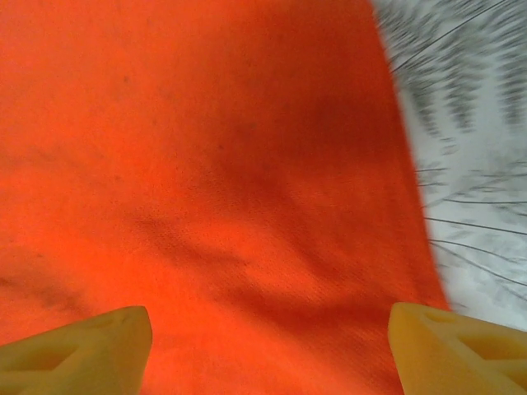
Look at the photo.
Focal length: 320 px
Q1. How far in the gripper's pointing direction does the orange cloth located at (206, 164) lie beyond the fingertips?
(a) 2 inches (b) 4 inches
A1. b

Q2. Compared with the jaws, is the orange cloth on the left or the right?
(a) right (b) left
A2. b

